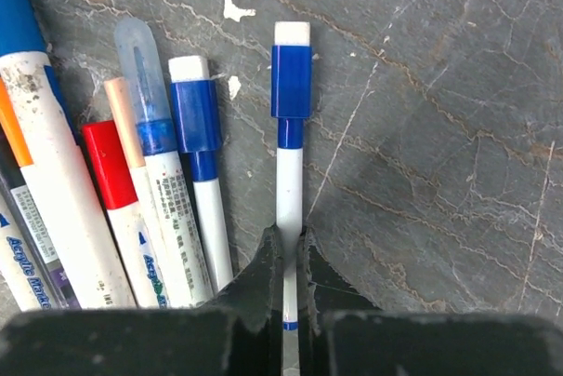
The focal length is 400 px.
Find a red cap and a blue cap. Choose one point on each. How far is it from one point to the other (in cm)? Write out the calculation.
Red cap: at (100, 135), depth ≈ 13.7 cm
Blue cap: at (2, 25), depth ≈ 12.3 cm
Difference across the image ≈ 4.0 cm
Depth difference = 13.7 - 12.3 = 1.4 cm
Total distance = √(difference across the image² + depth difference²) = √(4.0² + 1.4²) = 4.2 cm
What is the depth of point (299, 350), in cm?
4.7
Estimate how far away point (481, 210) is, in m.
0.15
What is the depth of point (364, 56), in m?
0.14
